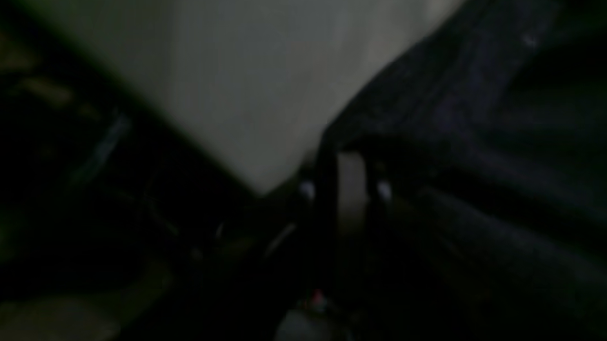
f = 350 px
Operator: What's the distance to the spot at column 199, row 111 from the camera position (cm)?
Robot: 17.6 cm.
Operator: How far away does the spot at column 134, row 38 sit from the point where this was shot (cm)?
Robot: 18.2 cm.
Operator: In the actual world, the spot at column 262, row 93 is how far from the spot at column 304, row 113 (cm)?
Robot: 2.3 cm.
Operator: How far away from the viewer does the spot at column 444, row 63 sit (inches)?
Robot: 6.6 in.
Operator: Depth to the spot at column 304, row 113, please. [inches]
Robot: 6.8 in.
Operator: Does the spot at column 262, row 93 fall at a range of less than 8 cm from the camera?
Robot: No.
